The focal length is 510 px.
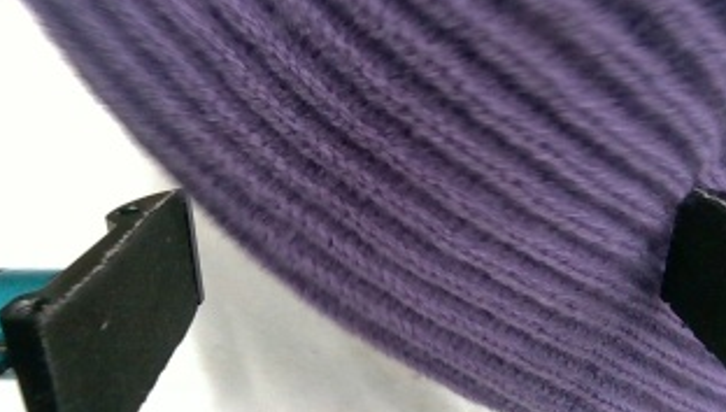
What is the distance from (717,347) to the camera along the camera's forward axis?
8.2 centimetres

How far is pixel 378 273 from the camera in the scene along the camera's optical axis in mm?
93

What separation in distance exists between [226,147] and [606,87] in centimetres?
6.8

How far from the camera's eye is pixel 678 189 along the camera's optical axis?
0.303ft

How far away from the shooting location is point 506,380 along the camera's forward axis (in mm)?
100

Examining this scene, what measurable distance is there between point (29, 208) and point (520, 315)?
6.99 inches

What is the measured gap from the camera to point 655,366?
4.11 inches

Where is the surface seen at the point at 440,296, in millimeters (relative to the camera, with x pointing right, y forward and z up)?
(15, 95, -17)

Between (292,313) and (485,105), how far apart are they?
0.115 meters

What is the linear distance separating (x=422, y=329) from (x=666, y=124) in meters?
0.058

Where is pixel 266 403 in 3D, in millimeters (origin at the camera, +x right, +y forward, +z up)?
(-29, 153, -59)

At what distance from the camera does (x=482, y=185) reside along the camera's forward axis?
9.0 centimetres

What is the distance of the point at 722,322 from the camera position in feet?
0.267

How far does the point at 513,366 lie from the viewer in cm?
10.0

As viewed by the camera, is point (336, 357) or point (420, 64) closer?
point (420, 64)

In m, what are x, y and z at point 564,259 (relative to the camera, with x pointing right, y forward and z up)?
(0.038, 0.094, -0.010)

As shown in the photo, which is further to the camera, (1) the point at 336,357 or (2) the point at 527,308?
(1) the point at 336,357

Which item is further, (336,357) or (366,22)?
(336,357)

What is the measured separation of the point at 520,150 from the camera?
8.9 cm

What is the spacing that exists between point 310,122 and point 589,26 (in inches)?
1.97
